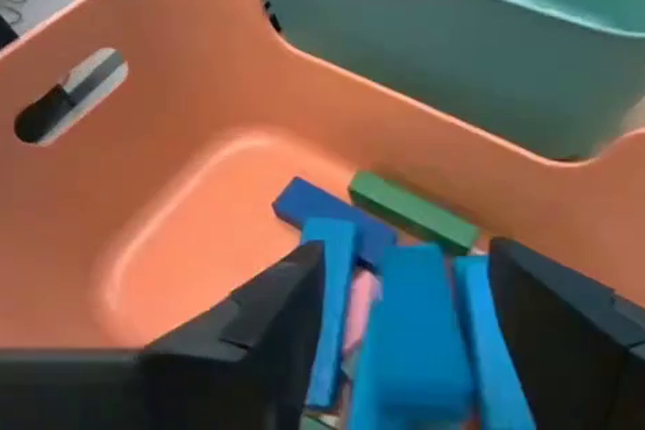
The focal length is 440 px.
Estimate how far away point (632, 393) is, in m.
0.056
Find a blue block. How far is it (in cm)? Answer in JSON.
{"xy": [302, 203], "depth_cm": 25.5}
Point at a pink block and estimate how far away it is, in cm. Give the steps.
Pixel: (366, 285)
Endpoints: (344, 350), (369, 272)
Span in pixels = √((369 − 344)² + (350 − 272)²) = 82 px
Actual span ≈ 4.1 cm
Distance from the camera = focal length × actual span ÷ span in pixels = 440 × 4.1 ÷ 82 = 22.0 cm
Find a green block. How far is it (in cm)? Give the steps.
Pixel: (378, 196)
Endpoints: (351, 181), (473, 245)
Span in pixels = √((473 − 351)² + (245 − 181)²) = 138 px
Actual span ≈ 7.7 cm
Distance from the camera = focal length × actual span ÷ span in pixels = 440 × 7.7 ÷ 138 = 24.6 cm
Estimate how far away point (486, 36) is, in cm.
20.9
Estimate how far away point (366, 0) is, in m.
0.234
